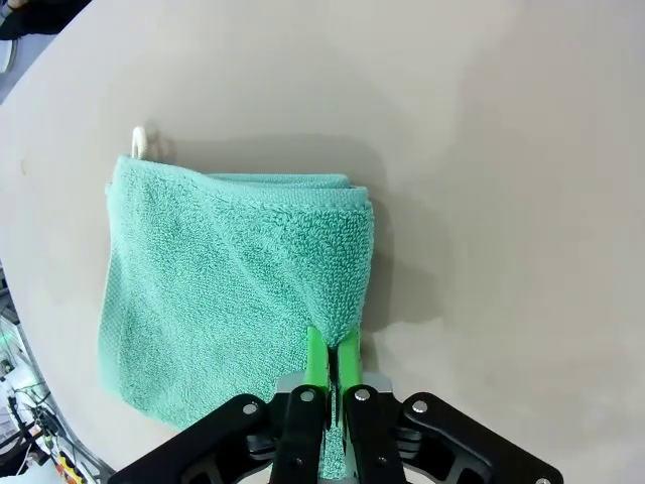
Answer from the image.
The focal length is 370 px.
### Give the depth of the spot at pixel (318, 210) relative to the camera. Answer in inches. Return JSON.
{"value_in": 5.0}

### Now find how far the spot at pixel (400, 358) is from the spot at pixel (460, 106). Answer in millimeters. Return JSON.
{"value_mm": 113}

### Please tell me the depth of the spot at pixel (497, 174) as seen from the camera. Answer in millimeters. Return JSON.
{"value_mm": 124}

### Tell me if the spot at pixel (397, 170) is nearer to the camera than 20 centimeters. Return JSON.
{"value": true}

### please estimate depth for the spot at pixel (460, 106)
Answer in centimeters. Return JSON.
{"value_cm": 12.2}

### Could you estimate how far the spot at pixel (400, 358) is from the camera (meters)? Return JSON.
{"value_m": 0.164}

